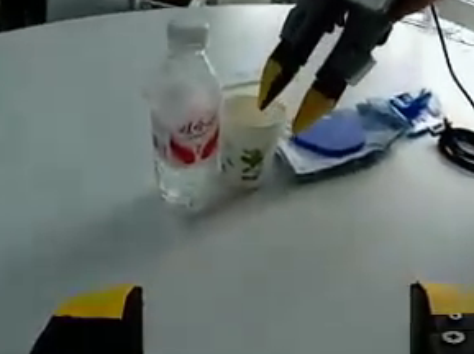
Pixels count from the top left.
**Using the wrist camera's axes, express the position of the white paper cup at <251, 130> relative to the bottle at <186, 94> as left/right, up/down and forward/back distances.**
right: 4.7 centimetres, then down: 2.7 centimetres, then forward: 6.4 centimetres

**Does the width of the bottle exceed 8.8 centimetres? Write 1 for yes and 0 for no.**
0

